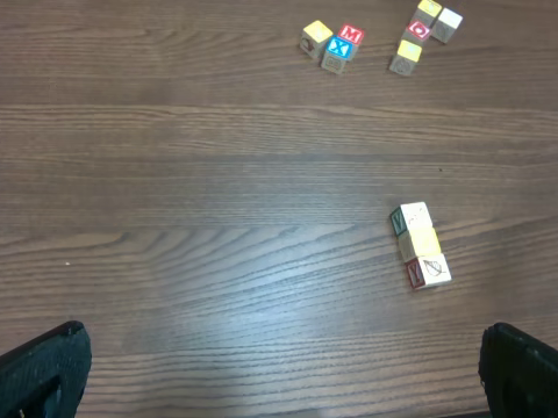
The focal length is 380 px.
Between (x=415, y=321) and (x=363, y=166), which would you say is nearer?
(x=415, y=321)

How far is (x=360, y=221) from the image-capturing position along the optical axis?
0.43 m

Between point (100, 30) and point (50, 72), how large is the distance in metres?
0.09

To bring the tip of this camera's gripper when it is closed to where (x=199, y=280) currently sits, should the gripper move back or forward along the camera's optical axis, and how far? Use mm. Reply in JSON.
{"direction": "forward", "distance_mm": 289}

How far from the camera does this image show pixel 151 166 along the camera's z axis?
422mm

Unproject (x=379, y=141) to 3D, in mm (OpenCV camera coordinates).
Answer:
(128, -86, 479)

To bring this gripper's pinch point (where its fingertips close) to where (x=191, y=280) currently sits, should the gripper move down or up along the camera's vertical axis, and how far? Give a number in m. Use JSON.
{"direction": "down", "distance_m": 0.038}

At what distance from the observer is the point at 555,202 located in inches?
18.95

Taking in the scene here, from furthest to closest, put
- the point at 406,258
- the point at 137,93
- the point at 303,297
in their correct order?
the point at 137,93
the point at 406,258
the point at 303,297

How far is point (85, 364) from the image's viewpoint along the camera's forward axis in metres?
0.09

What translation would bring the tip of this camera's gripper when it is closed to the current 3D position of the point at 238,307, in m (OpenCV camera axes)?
(-0.040, 0.065, 0.285)

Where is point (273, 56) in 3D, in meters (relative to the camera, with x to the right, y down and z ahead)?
(-0.007, -0.205, 0.507)

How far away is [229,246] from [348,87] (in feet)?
0.88

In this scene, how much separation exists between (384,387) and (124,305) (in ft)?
0.87

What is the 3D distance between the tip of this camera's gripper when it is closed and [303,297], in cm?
30.4

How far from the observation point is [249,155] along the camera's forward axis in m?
0.45

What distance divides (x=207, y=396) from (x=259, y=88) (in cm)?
35.7

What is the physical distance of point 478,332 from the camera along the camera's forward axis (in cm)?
40.4

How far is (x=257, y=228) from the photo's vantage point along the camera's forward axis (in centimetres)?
41.3

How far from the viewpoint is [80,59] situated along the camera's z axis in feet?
1.52

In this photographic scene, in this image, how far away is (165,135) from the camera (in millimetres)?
439

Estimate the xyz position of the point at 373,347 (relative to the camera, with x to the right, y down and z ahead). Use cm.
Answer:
(9.7, 14.2, 38.4)

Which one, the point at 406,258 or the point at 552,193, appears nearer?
the point at 406,258

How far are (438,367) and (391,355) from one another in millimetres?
52

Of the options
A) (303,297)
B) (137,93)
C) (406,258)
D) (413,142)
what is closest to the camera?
(303,297)

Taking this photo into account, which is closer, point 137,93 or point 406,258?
point 406,258

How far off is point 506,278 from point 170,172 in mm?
403
